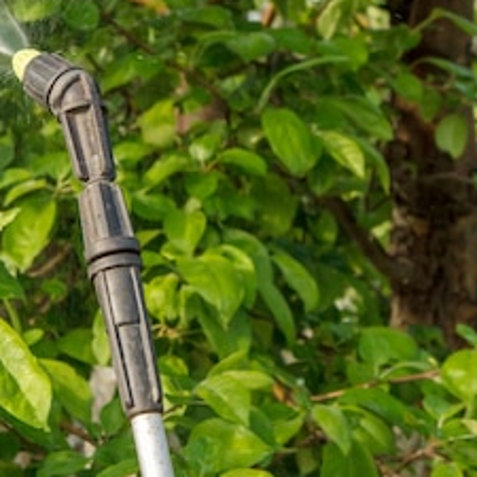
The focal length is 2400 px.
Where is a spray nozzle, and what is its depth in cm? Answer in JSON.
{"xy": [102, 219], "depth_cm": 99.4}
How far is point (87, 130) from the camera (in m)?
1.01
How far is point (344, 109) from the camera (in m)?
1.46
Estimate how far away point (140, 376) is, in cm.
97.8
